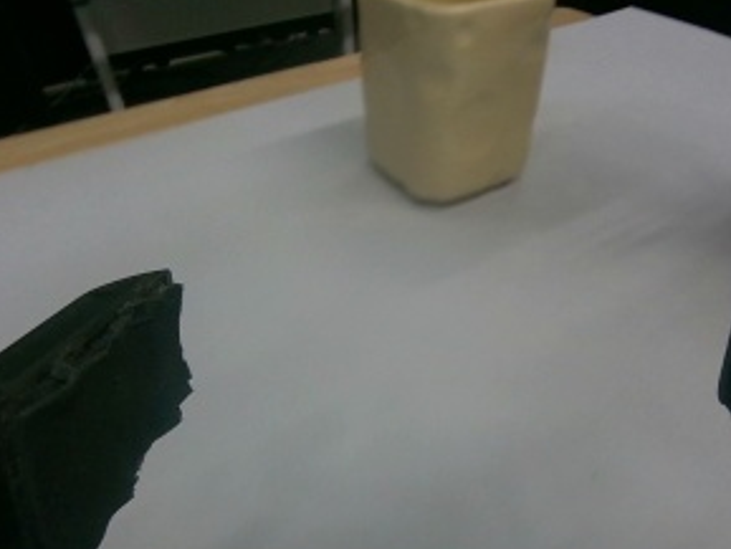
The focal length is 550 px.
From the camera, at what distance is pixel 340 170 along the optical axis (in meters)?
0.35

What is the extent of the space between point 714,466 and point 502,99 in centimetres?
19.4

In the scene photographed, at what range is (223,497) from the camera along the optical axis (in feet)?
0.65

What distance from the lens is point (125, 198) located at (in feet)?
1.12

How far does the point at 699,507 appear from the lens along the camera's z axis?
0.598ft

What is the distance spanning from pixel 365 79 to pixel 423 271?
0.12 metres

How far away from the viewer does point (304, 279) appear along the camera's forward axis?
0.28m

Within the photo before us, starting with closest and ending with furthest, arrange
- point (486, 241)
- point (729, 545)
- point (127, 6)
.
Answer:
1. point (729, 545)
2. point (486, 241)
3. point (127, 6)

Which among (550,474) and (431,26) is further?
(431,26)

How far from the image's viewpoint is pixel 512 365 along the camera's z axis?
0.762ft

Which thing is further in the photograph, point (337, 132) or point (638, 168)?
point (337, 132)

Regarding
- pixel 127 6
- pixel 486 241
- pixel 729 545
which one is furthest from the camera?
pixel 127 6

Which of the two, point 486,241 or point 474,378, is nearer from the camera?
point 474,378

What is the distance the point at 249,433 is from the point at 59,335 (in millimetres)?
154

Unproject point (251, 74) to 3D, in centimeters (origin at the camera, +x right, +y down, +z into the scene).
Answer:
(-40.6, -72.1, 200.6)

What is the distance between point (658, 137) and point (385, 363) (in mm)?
274

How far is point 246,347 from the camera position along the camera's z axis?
0.25m

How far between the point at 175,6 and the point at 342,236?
5.120 feet

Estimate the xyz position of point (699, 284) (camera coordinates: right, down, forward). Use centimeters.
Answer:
(16.7, 0.5, 26.3)

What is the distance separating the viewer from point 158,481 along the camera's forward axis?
0.20 metres

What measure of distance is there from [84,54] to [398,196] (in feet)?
5.03

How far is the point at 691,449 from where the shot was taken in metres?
0.20

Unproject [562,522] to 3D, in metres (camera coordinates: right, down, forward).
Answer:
(0.067, 0.084, 0.182)
